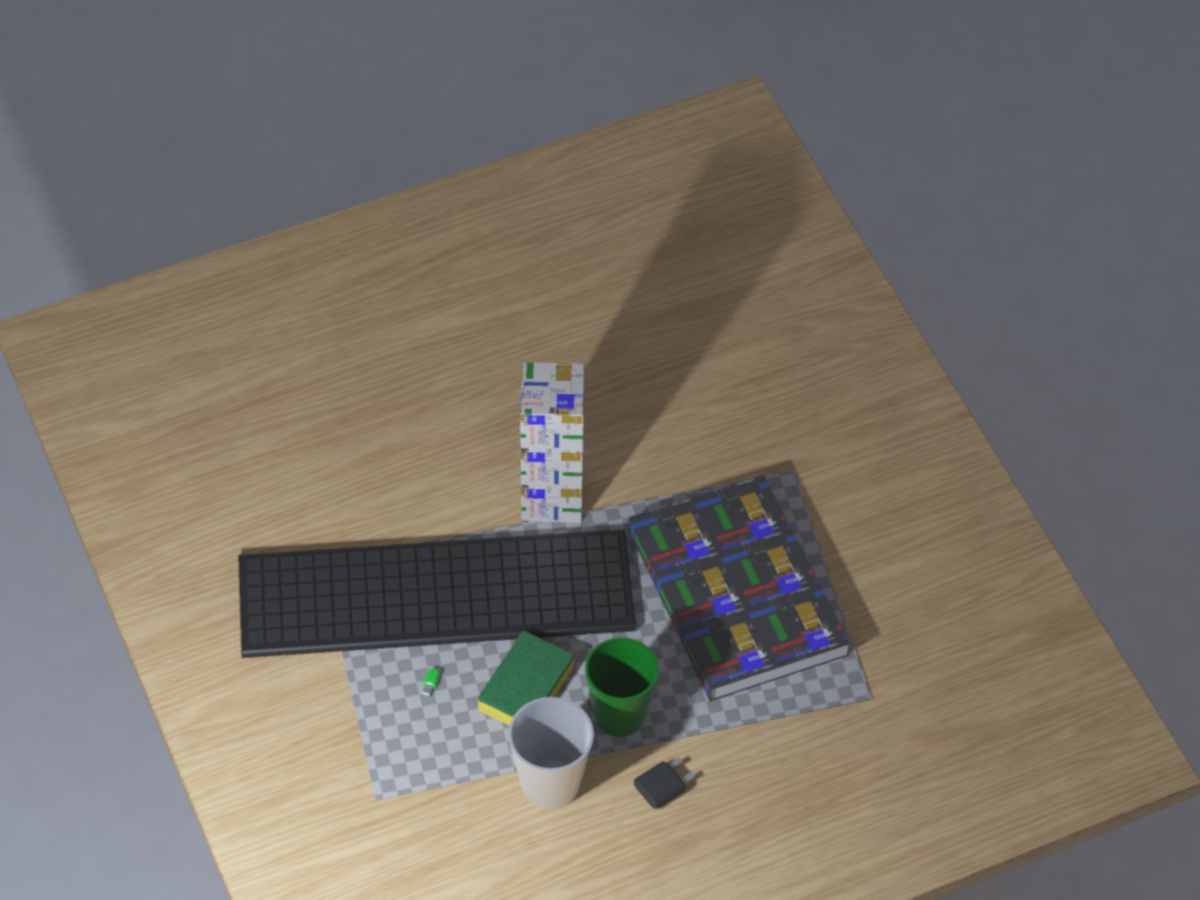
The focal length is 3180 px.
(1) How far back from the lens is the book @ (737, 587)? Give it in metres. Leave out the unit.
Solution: 3.52
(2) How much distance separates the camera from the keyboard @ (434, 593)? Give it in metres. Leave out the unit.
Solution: 3.52
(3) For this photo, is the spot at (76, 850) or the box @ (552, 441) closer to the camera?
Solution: box @ (552, 441)
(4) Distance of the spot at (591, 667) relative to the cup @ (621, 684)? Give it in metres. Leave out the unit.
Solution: 0.07
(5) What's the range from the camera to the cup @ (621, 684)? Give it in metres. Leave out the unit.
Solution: 3.45
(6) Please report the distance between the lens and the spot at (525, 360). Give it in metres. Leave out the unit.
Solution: 3.73
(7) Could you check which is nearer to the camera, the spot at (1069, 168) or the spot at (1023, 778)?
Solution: spot at (1023, 778)
